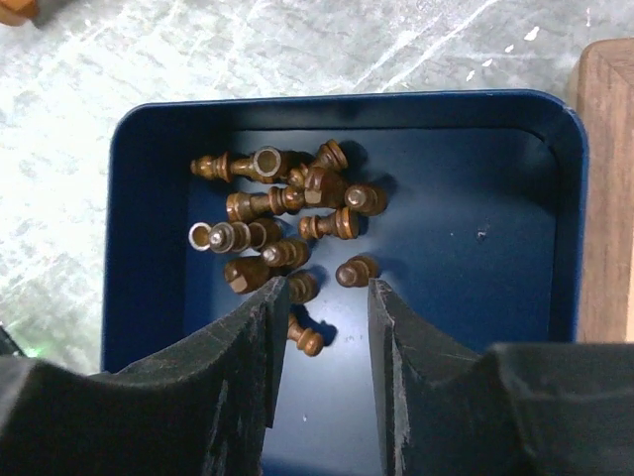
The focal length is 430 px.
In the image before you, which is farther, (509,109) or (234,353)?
(509,109)

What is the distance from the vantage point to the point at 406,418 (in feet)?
0.230

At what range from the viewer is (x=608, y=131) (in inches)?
5.88

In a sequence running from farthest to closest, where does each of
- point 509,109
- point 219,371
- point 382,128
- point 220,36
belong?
1. point 220,36
2. point 382,128
3. point 509,109
4. point 219,371

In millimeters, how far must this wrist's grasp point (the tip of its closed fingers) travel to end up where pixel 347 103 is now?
68

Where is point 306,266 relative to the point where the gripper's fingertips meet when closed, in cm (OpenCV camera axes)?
(-0.9, -0.4, 6.7)

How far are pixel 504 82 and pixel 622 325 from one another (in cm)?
11.1

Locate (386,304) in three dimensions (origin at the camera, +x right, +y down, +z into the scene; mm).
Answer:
(19, 18, 113)

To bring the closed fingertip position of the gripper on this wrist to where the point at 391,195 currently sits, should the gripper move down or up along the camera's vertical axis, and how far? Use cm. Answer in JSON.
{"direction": "up", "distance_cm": 3.8}

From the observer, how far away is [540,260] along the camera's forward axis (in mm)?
177

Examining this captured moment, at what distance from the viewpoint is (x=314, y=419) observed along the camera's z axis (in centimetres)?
21.6

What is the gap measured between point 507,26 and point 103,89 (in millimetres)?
227

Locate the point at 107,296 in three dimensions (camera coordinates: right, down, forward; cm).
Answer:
(-8.9, 2.5, 18.9)

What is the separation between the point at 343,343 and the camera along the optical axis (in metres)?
0.210

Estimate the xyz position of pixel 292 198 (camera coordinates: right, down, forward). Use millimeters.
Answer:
(-11, -18, 205)

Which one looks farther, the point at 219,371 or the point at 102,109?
the point at 102,109

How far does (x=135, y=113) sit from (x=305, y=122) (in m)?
0.072

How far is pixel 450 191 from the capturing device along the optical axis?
191 millimetres

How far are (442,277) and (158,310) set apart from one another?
0.141 metres

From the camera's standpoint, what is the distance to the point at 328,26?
21.4 centimetres

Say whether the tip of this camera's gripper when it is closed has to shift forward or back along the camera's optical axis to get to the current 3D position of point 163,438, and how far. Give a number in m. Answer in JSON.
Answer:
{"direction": "back", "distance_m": 0.093}

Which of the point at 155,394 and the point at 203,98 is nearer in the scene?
the point at 155,394

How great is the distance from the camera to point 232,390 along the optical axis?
0.086 meters

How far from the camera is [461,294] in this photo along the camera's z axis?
0.190m

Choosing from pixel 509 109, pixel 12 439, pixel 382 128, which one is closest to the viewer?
pixel 12 439

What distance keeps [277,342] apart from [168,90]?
171 mm

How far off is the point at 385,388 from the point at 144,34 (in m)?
0.246
